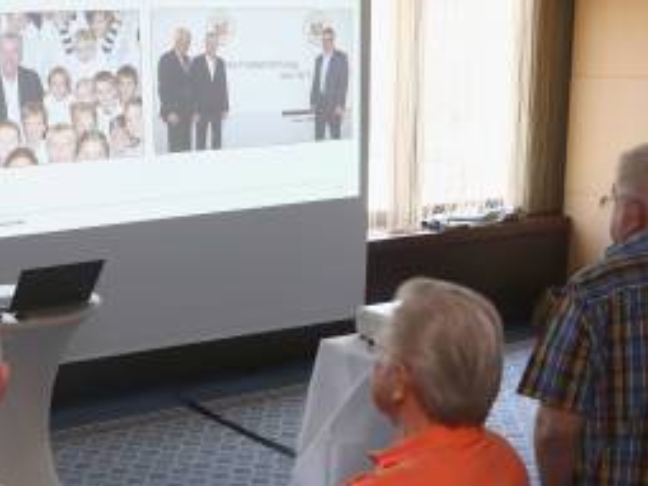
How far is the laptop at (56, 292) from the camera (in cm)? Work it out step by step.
Edge pixels: (8, 312), (104, 261)
True size ≈ 38.0 cm
Size in pixels = √((104 - 8)² + (312 - 261)²) = 109 px
Focal length ≈ 1130 px
Distance = focal length · true size / size in pixels = 1130 · 38.0 / 109 = 393.9 cm
